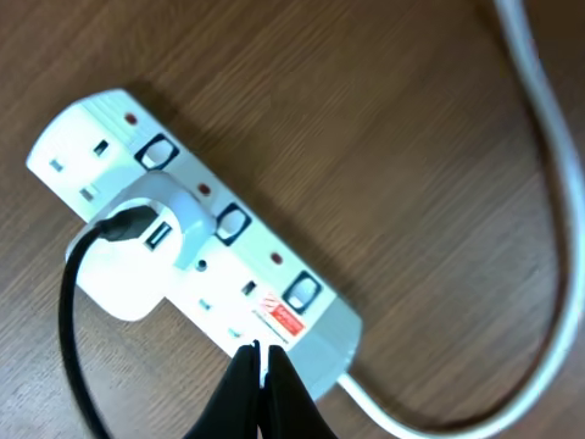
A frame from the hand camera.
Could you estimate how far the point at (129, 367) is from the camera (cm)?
23.4 centimeters
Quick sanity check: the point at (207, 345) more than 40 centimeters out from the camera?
nope
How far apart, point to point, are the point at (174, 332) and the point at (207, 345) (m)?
0.022 meters
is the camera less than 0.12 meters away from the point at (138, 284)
nope
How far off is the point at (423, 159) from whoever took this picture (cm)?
24.2 centimeters
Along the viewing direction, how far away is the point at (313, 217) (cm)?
23.8 centimeters
